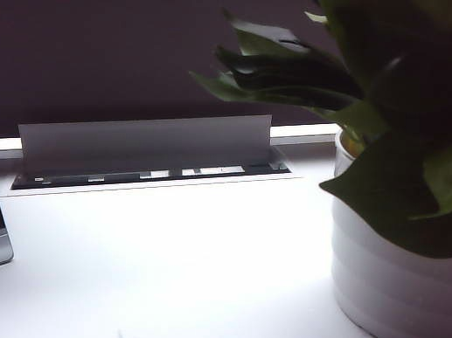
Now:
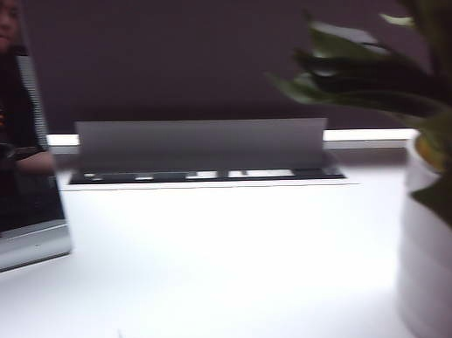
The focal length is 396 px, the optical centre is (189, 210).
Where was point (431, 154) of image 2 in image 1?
[353, 146]
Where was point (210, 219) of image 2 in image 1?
[159, 218]
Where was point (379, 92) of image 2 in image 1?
[296, 88]
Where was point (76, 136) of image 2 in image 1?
[19, 140]
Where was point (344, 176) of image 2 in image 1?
[290, 171]
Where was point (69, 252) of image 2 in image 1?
[10, 260]
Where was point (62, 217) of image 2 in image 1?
[3, 225]
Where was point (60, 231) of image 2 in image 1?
[4, 240]
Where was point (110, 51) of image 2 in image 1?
[51, 52]
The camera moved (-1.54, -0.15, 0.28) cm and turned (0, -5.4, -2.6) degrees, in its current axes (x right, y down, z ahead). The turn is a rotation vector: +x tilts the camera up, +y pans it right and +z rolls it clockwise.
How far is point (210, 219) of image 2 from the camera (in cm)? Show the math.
In image 1: (159, 218)
Lens distortion: small
Without the rotation = (159, 218) rotated by (0, 5.4, 2.6) degrees = (196, 217)
Shift in x = 196 − 210 = -14 px
Pixels from centre = 196 − 189 = 7 px
Depth = (focal length × move right − pixels from centre × move ahead) ÷ shift = (396 × (-1.54) − 7 × 0.28) ÷ (-14) = (-609.84 − 1.96) ÷ (-14) = -611.8 ÷ (-14) = 43.7 cm
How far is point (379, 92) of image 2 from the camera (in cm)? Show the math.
In image 1: (296, 88)
Lens distortion: small
Without the rotation = (296, 88) rotated by (0, 5.4, 2.6) degrees = (343, 90)
Shift in x = 343 − 379 = -36 px
Pixels from centre = 343 − 189 = 154 px
Depth = (focal length × move right − pixels from centre × move ahead) ÷ shift = (396 × (-1.54) − 154 × 0.28) ÷ (-36) = (-609.84 − 43.12) ÷ (-36) = -652.96 ÷ (-36) = 18.1 cm
